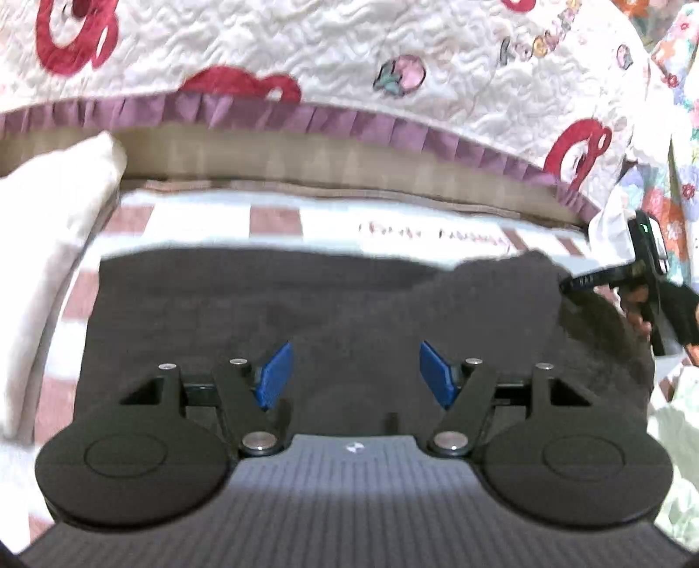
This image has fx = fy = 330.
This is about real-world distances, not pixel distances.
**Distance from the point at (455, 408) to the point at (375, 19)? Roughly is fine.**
That's roughly 17 in.

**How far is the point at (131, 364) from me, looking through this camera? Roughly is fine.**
About 9 in.

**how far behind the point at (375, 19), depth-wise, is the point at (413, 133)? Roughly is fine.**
The point at (413, 133) is 5 in farther back.

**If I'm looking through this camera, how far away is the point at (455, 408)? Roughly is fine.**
Close to 3 in.

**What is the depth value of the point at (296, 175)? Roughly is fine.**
About 18 in from the camera.

